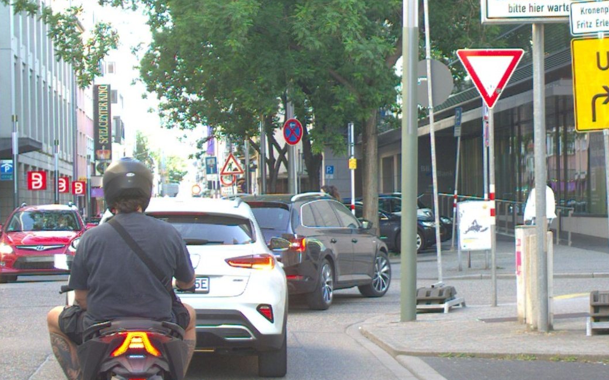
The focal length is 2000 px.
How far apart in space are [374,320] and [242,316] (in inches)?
329

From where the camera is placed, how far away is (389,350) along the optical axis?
1975cm

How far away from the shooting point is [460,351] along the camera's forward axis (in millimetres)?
18272

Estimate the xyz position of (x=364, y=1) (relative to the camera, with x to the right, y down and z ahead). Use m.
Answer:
(1.13, -3.52, 37.52)

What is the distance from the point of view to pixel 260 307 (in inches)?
618

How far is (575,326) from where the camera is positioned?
68.2 ft

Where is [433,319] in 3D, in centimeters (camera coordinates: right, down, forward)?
(147, 146, 2267)

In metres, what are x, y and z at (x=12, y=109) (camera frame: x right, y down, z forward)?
(-10.65, -2.93, 72.72)

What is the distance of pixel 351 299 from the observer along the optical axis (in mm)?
27190

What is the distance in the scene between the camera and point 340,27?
37.5 m

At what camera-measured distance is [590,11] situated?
19101 millimetres

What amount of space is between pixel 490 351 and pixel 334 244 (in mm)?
6909

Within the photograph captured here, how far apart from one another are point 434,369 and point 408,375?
292 mm

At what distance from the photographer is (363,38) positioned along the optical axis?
37545mm

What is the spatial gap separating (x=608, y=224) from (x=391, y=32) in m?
10.5

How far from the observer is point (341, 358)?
18.6m
